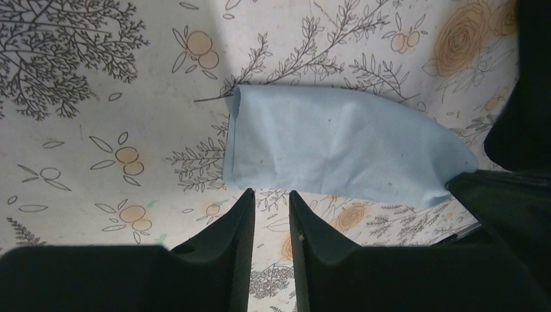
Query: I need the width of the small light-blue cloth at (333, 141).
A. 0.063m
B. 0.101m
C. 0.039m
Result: A
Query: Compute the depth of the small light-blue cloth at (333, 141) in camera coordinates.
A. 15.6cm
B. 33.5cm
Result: A
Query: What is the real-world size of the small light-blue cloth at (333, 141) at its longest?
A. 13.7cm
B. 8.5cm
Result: A
